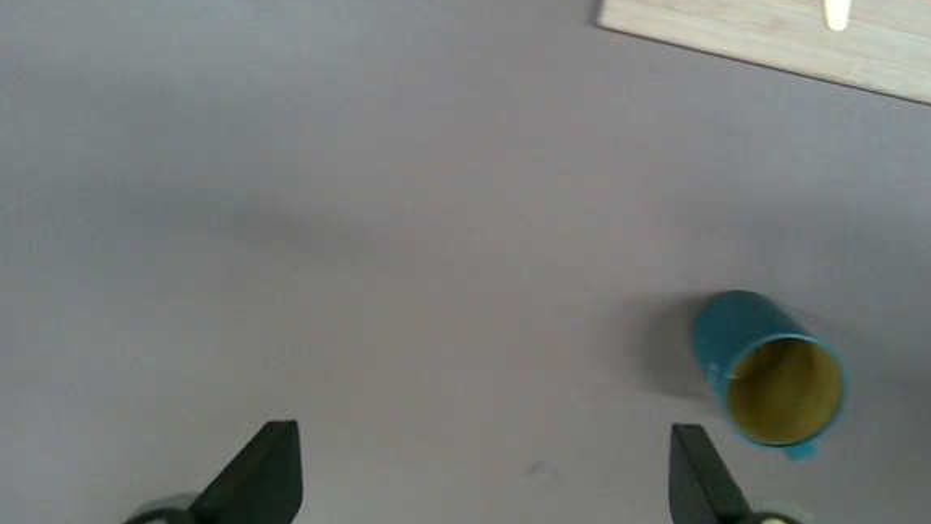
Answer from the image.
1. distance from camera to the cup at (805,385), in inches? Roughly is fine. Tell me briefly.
Along the camera's viewing axis, the cup at (805,385) is 17in out.
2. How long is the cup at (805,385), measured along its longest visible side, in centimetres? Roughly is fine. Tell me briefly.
Measured along its longest side, the cup at (805,385) is about 11cm.
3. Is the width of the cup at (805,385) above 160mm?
No.
